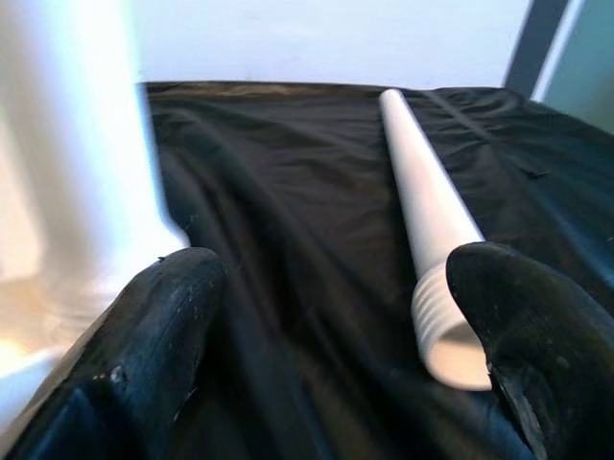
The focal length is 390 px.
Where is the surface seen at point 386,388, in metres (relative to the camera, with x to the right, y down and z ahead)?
(0.027, 0.055, 0.130)

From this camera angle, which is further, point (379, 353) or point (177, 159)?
point (177, 159)

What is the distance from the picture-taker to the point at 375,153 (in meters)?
0.321

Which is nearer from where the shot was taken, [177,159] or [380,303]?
[380,303]

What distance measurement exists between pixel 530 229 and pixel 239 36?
1.355 ft

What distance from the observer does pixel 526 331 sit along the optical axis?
68mm

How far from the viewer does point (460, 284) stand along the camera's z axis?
3.67 inches

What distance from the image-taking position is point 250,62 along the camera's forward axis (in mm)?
502

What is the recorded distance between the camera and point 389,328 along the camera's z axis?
0.155 meters

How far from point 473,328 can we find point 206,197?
18.1 centimetres

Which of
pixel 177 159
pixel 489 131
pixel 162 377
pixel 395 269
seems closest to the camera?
pixel 162 377

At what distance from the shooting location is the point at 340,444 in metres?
0.115

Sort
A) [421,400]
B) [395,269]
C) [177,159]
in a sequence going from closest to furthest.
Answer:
[421,400], [395,269], [177,159]

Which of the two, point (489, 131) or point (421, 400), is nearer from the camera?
point (421, 400)

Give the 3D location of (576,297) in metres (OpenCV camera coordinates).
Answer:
(0.046, 0.012, 0.065)

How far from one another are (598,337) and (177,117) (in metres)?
0.379

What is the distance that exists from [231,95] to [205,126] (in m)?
0.091

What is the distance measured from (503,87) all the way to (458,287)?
2.020 feet

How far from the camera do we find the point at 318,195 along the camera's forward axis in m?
0.255

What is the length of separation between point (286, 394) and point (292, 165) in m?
0.197

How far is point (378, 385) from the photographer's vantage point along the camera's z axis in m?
0.131

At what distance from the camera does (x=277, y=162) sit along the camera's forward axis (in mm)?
298

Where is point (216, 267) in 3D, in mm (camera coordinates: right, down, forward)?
(-22, 10, 93)
